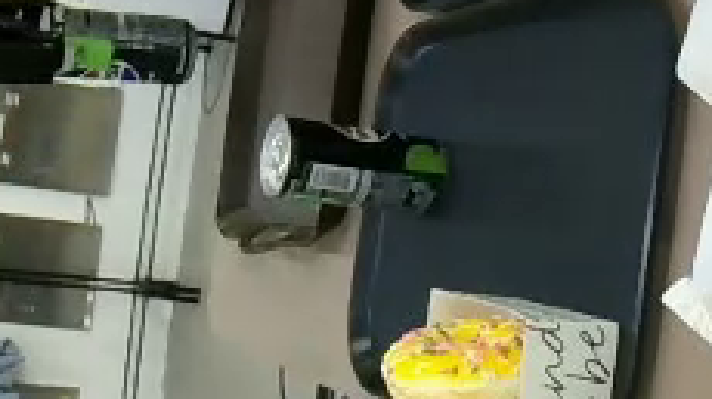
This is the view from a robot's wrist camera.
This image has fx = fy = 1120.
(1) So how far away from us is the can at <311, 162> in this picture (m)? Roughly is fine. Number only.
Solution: 0.68
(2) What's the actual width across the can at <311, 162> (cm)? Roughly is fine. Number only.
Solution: 5
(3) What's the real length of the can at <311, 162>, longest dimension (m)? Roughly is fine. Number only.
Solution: 0.12
